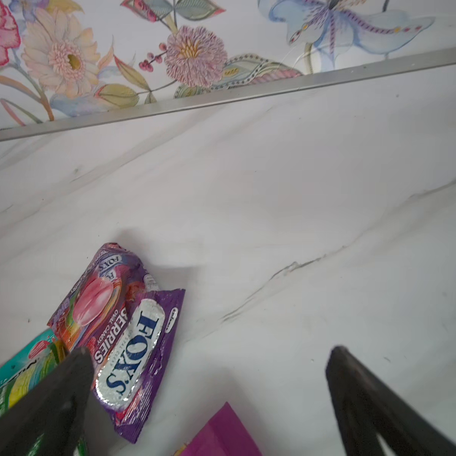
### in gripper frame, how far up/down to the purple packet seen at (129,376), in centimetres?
Down 13.6 centimeters

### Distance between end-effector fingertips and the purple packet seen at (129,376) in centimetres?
Approx. 17.7 centimeters

